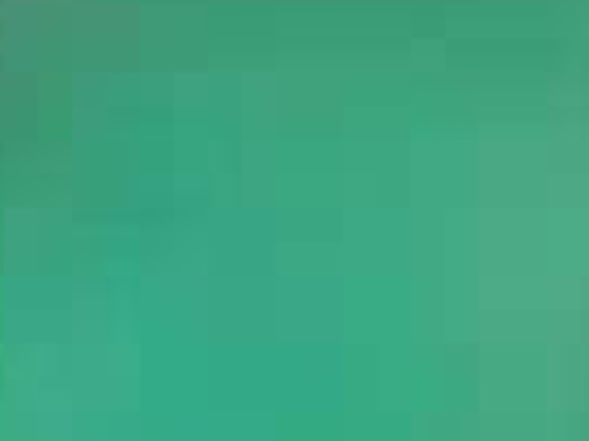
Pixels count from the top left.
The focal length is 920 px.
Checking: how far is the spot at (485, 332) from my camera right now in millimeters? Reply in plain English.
The spot at (485, 332) appears at a camera distance of 265 mm.
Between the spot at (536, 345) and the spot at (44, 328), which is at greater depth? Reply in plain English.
Comparing the spot at (44, 328) and the spot at (536, 345), the more distant object is the spot at (536, 345).
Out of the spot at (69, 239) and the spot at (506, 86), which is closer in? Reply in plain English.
Comparing the spot at (69, 239) and the spot at (506, 86), the smaller distance from the camera belongs to the spot at (69, 239).
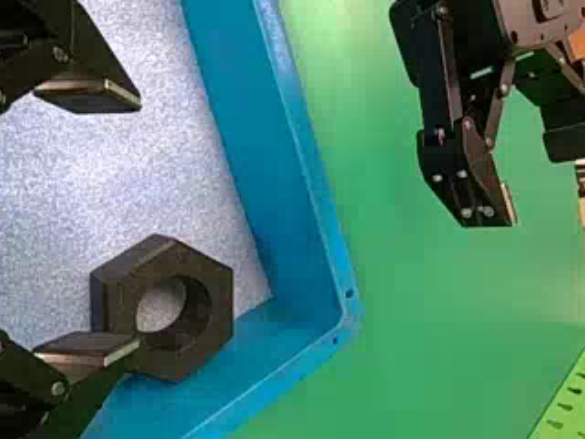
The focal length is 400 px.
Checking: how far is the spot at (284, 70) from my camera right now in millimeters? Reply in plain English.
The spot at (284, 70) appears at a camera distance of 265 mm.
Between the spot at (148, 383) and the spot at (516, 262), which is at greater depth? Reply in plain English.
Comparing the spot at (516, 262) and the spot at (148, 383), the more distant object is the spot at (516, 262).
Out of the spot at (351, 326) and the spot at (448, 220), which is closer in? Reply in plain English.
Comparing the spot at (351, 326) and the spot at (448, 220), the smaller distance from the camera belongs to the spot at (351, 326).
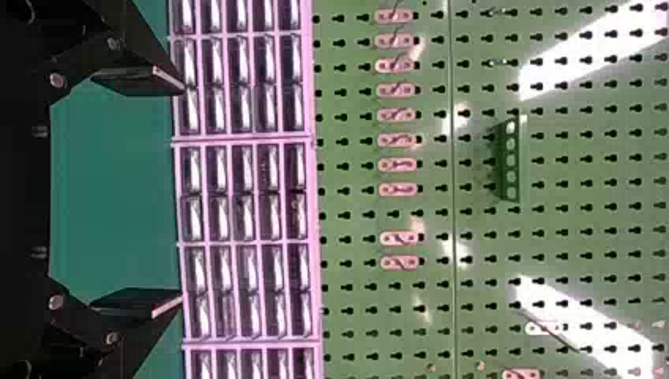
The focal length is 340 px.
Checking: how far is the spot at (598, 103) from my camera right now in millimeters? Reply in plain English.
The spot at (598, 103) appears at a camera distance of 682 mm.
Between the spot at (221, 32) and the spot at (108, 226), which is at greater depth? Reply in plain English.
Comparing the spot at (108, 226) and the spot at (221, 32), the more distant object is the spot at (221, 32).
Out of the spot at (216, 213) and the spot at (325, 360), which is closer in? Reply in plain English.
Comparing the spot at (216, 213) and the spot at (325, 360), the smaller distance from the camera belongs to the spot at (216, 213).
